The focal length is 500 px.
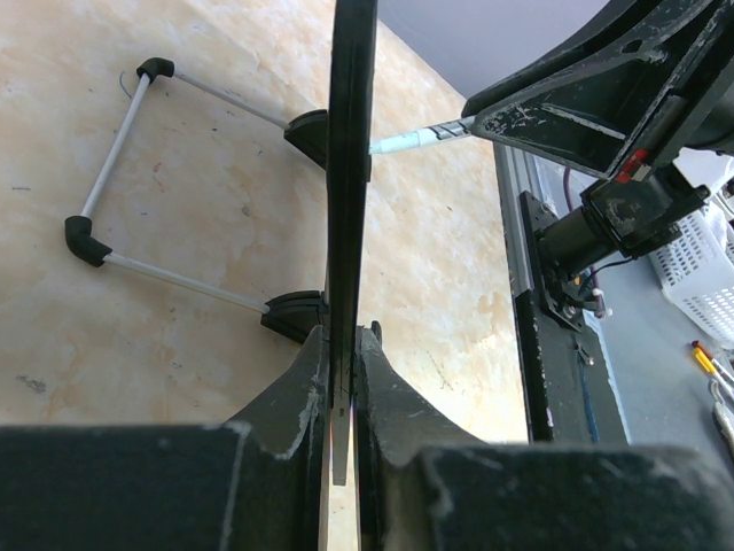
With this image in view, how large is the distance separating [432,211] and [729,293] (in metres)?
0.658

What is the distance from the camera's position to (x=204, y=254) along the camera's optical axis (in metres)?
0.263

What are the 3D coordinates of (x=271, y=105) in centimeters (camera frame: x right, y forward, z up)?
(-7.4, 37.7, 13.1)

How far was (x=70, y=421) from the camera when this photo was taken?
18.1cm

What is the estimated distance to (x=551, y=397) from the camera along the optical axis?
16.69 inches

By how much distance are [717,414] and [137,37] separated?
78.6cm

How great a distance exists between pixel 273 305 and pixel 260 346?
0.022 meters

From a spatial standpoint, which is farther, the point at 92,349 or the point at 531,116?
the point at 531,116

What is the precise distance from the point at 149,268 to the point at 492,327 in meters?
0.293

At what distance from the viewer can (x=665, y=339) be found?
0.732 meters

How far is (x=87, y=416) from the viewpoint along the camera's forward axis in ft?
0.609

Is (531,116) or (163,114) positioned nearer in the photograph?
(531,116)

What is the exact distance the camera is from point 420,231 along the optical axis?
1.410 ft

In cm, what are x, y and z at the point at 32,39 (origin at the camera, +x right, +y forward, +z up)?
(-18.1, 25.6, 12.8)

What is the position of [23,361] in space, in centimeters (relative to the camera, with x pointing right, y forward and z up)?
(-13.1, 18.0, -3.2)

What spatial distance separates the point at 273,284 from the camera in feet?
0.937

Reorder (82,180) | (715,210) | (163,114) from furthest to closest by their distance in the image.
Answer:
(715,210), (163,114), (82,180)

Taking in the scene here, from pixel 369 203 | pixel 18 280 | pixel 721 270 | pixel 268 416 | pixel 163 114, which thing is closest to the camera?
pixel 268 416

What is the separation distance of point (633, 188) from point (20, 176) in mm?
499

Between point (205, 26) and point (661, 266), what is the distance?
823 millimetres

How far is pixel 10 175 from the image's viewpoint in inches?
8.34

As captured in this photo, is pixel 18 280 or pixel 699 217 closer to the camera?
pixel 18 280

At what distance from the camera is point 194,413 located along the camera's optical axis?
0.704 feet
